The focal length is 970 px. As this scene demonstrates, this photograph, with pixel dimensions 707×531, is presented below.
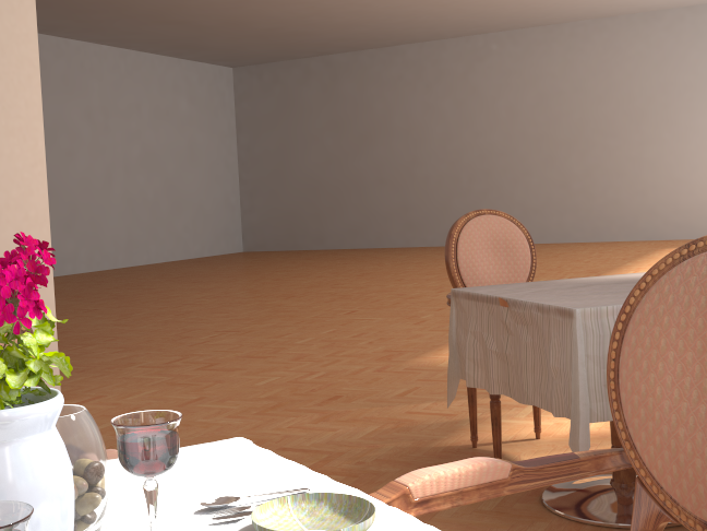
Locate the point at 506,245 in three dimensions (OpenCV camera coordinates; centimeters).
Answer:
(61, -8, 389)

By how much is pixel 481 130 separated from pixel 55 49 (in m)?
7.95

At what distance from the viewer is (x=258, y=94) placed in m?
20.6

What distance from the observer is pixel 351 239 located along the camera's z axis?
19.9 m

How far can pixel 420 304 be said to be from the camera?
902 cm

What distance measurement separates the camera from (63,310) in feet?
33.1

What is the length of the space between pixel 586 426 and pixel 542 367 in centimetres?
25

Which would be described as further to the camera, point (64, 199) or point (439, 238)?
point (439, 238)

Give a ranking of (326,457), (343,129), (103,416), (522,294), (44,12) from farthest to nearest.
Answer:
(343,129) → (44,12) → (103,416) → (326,457) → (522,294)

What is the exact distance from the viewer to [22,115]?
195 inches

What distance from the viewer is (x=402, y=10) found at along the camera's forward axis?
51.0 feet

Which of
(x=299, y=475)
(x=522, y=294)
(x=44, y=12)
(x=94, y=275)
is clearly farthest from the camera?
(x=94, y=275)

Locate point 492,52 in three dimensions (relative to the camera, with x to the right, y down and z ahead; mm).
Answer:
(2621, -4009, 18306)

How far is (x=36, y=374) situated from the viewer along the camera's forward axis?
2.39 ft

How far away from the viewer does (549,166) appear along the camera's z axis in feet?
59.1

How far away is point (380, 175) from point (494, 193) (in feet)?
7.91

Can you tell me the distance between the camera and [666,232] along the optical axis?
17235 mm

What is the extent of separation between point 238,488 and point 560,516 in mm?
2119

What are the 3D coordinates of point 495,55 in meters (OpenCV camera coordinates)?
(2.68, -3.96, 18.28)

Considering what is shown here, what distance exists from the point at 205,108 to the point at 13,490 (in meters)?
19.7

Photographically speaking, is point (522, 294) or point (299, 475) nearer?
point (299, 475)

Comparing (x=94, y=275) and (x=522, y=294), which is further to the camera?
(x=94, y=275)

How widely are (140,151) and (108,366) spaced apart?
12.2 meters
